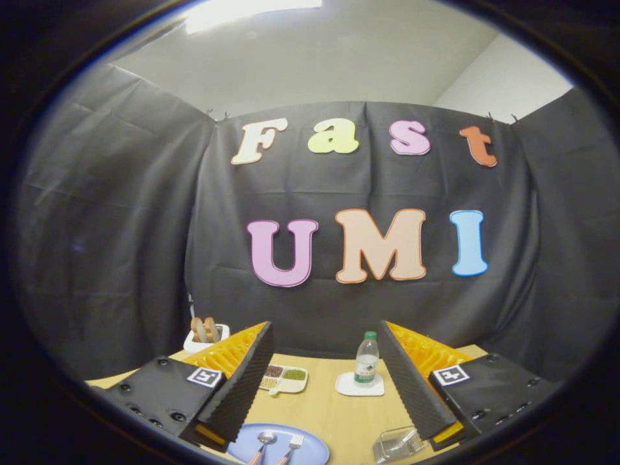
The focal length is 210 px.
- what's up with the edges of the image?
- dark, rounded fisheye border
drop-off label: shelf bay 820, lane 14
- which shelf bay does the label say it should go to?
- it should go to shelf bay 820.
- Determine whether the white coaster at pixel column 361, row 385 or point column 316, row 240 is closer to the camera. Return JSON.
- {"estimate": "white coaster at pixel column 361, row 385"}
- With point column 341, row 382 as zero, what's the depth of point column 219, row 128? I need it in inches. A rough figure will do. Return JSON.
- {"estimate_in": 23}
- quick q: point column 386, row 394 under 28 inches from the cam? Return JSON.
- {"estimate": true}
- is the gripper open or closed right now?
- it's open
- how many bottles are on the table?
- just one
